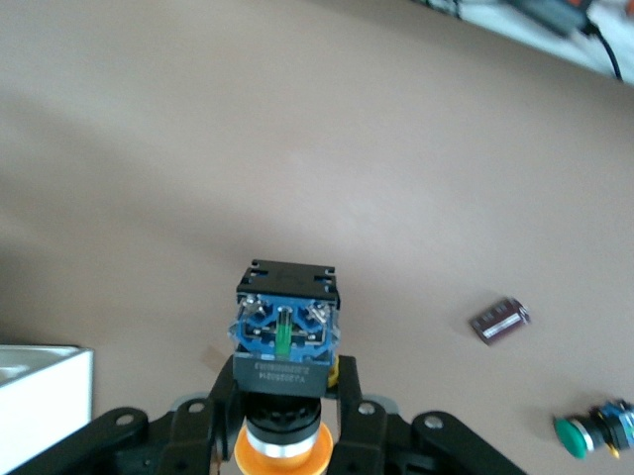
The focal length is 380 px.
closer to camera (the point at 484,71 vs the yellow button located at 284,345) = The yellow button located at 284,345.
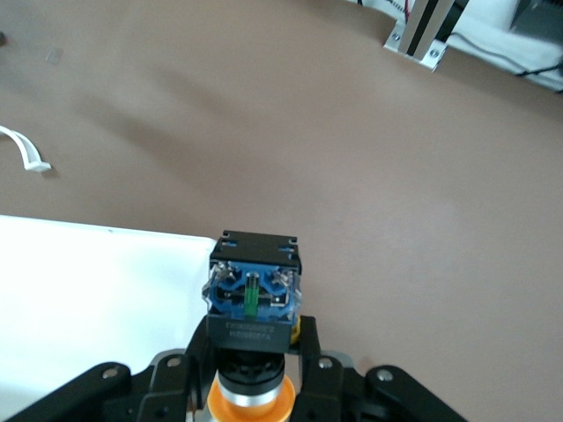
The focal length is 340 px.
closer to camera (the point at 422,309 vs the yellow button located at 252,401) = The yellow button located at 252,401.
